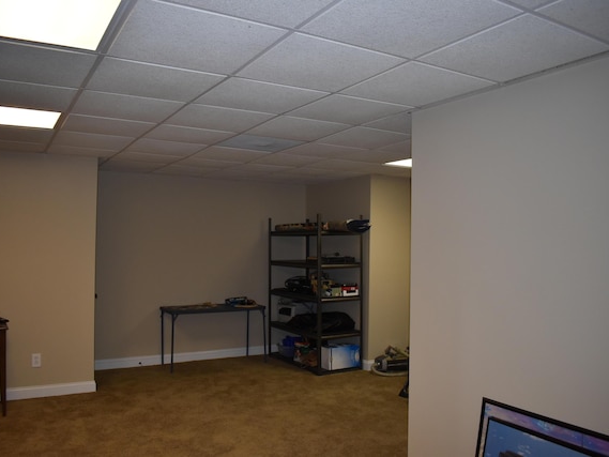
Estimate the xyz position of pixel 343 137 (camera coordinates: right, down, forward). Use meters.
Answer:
(0.29, -0.70, 4.17)

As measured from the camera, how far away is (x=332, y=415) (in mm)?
4690

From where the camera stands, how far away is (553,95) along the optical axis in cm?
256

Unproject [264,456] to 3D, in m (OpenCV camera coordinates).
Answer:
(-0.28, 1.60, 3.79)

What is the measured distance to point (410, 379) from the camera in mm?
3385

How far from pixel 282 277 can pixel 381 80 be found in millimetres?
4859

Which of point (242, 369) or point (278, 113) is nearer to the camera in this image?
point (278, 113)

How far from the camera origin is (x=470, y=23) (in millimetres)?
2011

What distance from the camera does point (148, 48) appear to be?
2300mm

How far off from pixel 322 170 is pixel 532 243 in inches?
140

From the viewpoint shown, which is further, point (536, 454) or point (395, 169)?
point (395, 169)

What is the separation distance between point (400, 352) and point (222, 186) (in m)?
3.01

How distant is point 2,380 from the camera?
4.53m

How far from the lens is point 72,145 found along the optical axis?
4600mm

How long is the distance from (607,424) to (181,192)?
17.5ft

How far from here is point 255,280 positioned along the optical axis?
719 cm

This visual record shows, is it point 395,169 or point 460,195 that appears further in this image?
point 395,169

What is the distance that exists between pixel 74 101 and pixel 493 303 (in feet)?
8.58

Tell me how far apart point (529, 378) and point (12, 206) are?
457cm

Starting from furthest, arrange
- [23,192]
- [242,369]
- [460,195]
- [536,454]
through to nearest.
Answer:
[242,369] → [23,192] → [460,195] → [536,454]

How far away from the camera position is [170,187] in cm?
662

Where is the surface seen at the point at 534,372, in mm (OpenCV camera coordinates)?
(1107, 695, 2637)

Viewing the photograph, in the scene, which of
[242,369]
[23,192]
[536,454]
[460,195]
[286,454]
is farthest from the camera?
[242,369]
